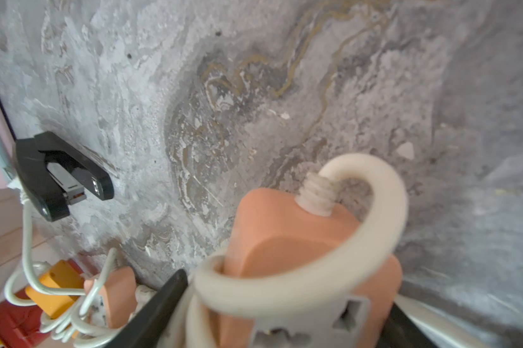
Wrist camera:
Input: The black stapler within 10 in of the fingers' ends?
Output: yes
